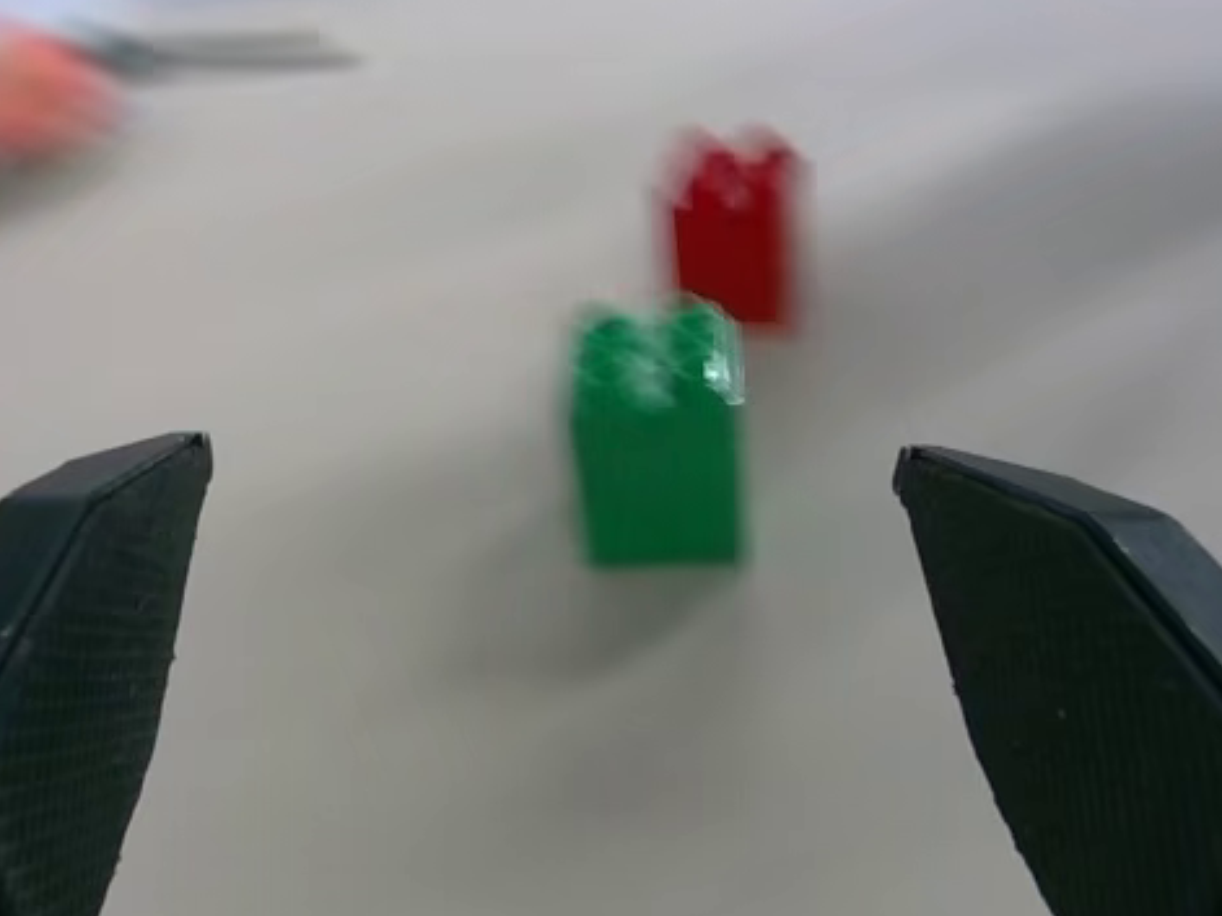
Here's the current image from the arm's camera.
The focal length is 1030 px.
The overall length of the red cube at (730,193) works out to 4 centimeters.
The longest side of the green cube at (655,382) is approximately 5 centimeters.
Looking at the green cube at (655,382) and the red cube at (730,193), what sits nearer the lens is the green cube.
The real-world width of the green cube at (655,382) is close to 3 centimeters.
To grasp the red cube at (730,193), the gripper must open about 3 centimeters.
